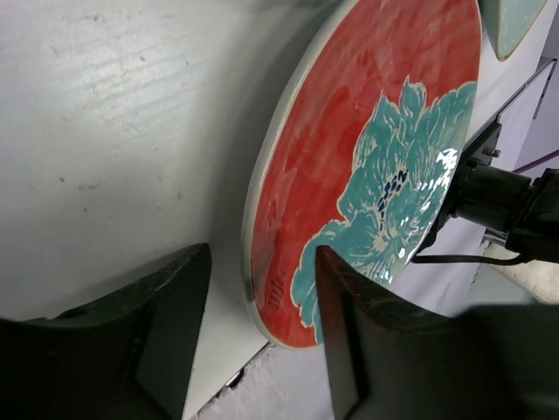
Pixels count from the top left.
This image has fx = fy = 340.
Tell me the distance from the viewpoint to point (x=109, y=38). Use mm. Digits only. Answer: 94
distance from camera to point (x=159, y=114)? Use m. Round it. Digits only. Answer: 0.11
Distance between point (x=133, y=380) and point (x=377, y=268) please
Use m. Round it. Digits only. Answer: 0.22
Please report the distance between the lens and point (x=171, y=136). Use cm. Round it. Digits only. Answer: 12
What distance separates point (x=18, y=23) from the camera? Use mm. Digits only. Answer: 79
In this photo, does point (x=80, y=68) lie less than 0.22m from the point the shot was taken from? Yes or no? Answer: yes
